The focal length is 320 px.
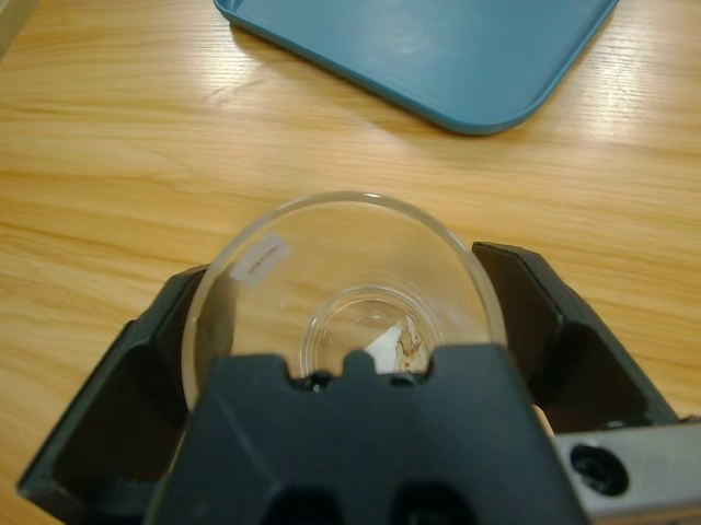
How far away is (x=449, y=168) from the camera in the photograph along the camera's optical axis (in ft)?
0.560

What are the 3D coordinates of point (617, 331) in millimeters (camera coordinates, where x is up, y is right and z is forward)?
(-21, 110, 137)

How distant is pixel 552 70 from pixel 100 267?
0.277 m

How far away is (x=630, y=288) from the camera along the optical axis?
0.141 metres

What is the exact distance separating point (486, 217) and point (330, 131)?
10.2 cm

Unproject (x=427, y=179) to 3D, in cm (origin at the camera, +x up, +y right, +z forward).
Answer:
(5.5, 3.7, 17.1)

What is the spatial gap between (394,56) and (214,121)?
0.389 feet

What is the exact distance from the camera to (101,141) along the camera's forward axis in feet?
0.718

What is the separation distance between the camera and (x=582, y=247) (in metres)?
0.149

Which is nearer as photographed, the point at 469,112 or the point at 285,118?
the point at 469,112

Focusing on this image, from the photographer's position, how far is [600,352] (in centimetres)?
7.1

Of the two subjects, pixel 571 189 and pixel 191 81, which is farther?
pixel 191 81

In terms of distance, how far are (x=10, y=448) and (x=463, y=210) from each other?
10.91 inches

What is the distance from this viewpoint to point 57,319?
7.37 inches

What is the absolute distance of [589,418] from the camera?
0.242 feet

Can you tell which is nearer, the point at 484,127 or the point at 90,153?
the point at 484,127

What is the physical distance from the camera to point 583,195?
156 mm

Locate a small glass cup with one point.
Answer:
[345,317]
